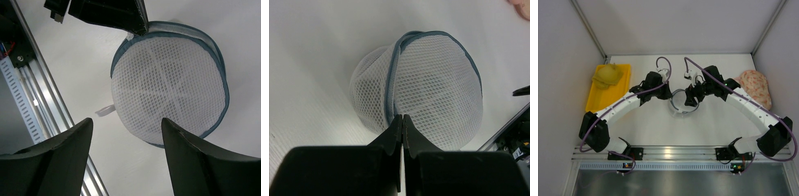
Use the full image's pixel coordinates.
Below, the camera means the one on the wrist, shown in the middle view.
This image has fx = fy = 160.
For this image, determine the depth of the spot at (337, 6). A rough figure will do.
25 cm
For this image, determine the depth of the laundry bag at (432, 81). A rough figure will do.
18 cm
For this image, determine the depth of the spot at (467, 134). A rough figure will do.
20 cm
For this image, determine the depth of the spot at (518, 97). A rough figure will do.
45 cm
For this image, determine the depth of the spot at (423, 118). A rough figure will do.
17 cm
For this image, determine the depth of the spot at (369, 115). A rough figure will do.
18 cm
